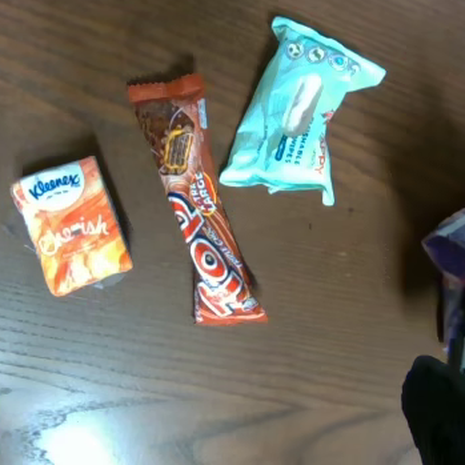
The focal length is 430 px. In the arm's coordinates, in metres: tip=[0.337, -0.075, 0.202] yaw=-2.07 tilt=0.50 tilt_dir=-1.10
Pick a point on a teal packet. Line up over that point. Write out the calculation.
Teal packet: at (316, 71)
Spot straight below the gripper: (109, 268)
Offset right in the picture ≈ 0.132 m
Offset up in the picture ≈ 0.127 m
Picture right, in the arm's axes = (cos(yaw), sin(yaw)) = (cos(-2.07), sin(-2.07)) = (-0.479, -0.878)
Picture up, in the arm's axes = (-sin(yaw), cos(yaw)) = (0.878, -0.479)
Move = offset right · picture right + offset up · picture up = 0.132 · (-0.479, -0.878) + 0.127 · (0.878, -0.479) = (0.048, -0.177) m
Goal = tip + move = (0.337, -0.075) + (0.048, -0.177) = (0.385, -0.252) m
Distance to move = √(0.048² + (-0.177)²) = 0.183 m
Lined up to begin with (within 0.02 m)? 0.183 ≥ 0.02, so no
